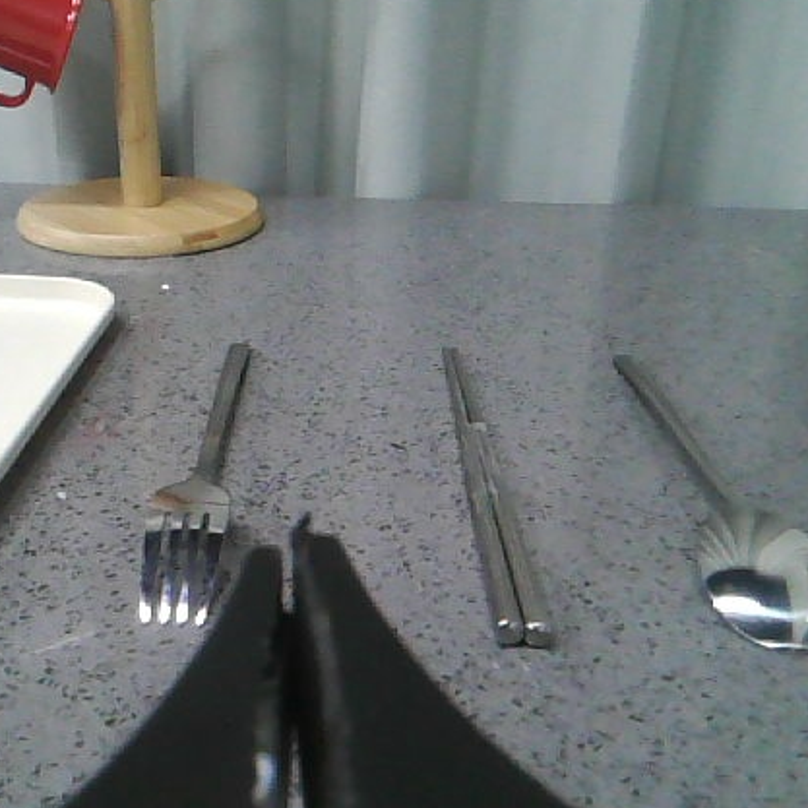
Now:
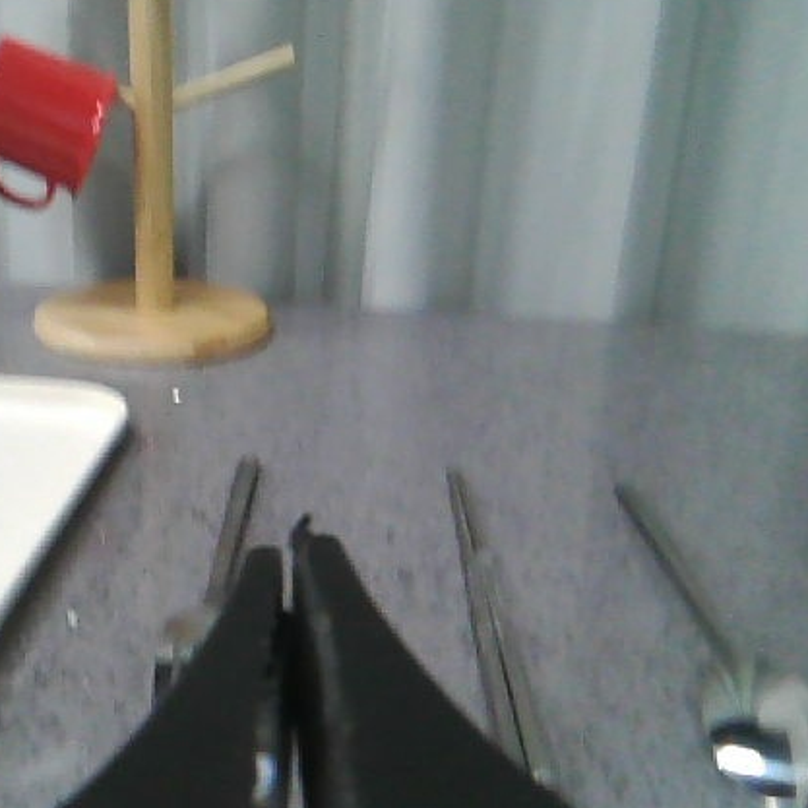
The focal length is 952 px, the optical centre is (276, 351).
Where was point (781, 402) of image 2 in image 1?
[785, 274]
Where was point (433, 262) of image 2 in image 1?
[427, 150]
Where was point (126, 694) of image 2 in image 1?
[116, 560]
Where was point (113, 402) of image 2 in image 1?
[99, 294]
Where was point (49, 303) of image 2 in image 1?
[33, 202]
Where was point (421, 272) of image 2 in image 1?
[415, 160]
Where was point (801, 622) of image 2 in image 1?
[802, 477]
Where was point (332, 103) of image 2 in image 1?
out of view
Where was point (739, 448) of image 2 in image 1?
[740, 319]
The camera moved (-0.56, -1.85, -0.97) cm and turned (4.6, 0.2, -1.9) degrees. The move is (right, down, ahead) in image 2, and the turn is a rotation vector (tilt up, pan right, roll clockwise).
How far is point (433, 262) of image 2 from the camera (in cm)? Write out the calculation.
In image 1: (427, 150)
Lens distortion: small
Without the rotation = (427, 150) rotated by (-4.6, -0.2, 1.9) degrees = (427, 234)
Shift in y = 234 − 262 = -28 px
Pixels from centre = 234 − 351 = -117 px
Depth = (focal length × move down − pixels from centre × move ahead) ÷ shift = (952 × (-1.85) − (-117) × (-0.97)) ÷ (-28) = (-1761.2 − 113.49) ÷ (-28) = -1874.69 ÷ (-28) = 67.0 cm
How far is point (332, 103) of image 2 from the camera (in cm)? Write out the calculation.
In image 1: out of view, so can't triangulate
Depth by eye ≈ 65.6 cm
